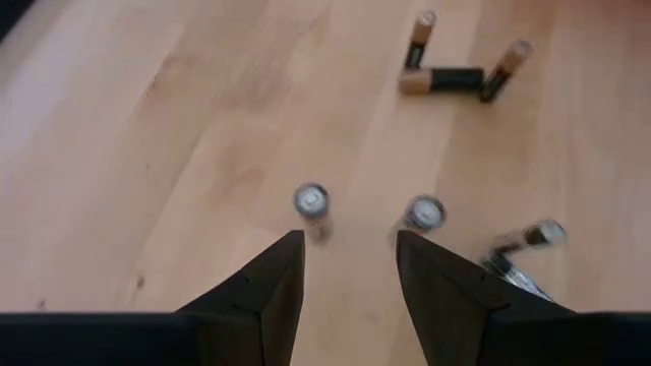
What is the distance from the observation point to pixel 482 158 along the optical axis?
19.6 centimetres

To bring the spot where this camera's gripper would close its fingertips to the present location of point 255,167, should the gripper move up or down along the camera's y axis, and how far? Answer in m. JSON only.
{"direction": "up", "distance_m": 0.031}

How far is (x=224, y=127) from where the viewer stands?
0.205m

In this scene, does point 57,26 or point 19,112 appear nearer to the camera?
point 19,112

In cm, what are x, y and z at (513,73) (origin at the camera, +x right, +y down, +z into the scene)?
(10.2, -6.2, 18.0)

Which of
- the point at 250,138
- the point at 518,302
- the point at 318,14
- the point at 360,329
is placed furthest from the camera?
the point at 318,14

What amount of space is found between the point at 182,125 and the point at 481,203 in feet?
0.609

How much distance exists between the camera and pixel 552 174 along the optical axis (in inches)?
7.55

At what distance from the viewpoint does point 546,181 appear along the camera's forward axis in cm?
19.0

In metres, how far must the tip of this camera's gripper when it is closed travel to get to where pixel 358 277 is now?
0.073

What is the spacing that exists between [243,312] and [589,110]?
0.242 meters

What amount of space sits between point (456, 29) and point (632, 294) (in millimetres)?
186

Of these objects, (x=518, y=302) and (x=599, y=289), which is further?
(x=599, y=289)

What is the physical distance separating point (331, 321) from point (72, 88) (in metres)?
0.221

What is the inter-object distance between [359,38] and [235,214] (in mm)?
143

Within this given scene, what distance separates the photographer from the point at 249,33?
226mm

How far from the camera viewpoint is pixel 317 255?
180 mm

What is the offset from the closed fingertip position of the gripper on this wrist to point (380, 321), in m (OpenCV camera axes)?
(0.017, 0.050, 0.060)

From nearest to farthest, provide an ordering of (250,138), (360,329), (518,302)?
(518,302) < (360,329) < (250,138)

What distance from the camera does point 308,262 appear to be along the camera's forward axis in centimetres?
17.9

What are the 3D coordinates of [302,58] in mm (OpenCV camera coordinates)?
(-17, -85, 219)

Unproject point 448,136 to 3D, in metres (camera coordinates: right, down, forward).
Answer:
(0.073, -0.030, 0.200)

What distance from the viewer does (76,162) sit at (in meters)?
0.199

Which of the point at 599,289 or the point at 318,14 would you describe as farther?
the point at 318,14

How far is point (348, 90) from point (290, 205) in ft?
0.273

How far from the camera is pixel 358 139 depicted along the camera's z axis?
0.200 meters

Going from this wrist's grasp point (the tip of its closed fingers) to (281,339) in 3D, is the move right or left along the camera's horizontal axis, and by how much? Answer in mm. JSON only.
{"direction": "left", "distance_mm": 20}
